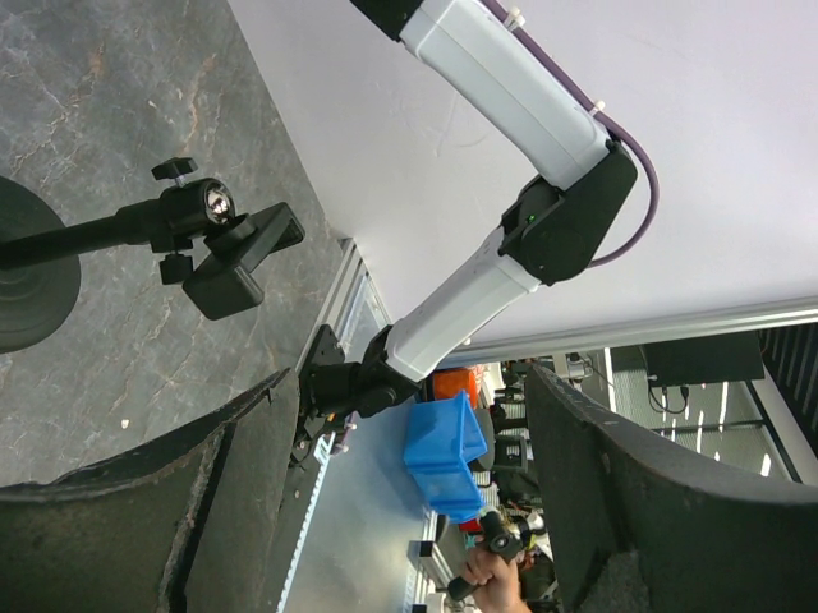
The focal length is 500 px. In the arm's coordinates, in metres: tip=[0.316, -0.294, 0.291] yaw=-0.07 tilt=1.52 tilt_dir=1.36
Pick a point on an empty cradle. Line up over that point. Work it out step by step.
Empty cradle: at (240, 261)
Going straight down, the gripper lands: left of the image
Error right in the image ≈ 0.019 m
Error up in the image ≈ 0.081 m
Image right, in the arm's axes = (cos(yaw), sin(yaw)) = (cos(-0.07), sin(-0.07)) = (0.998, -0.070)
Image up, in the arm's axes = (-sin(yaw), cos(yaw)) = (0.070, 0.998)
Move = error right * image right + error up * image up = 0.019 * (0.998, -0.070) + 0.081 * (0.070, 0.998) = (0.025, 0.080) m
New position = tip + move = (0.316, -0.294) + (0.025, 0.080) = (0.341, -0.214) m
Distance to move = sqrt(0.025^2 + 0.080^2) = 0.084 m
Already lined up (within 0.02 m)? 0.084 >= 0.02, so no
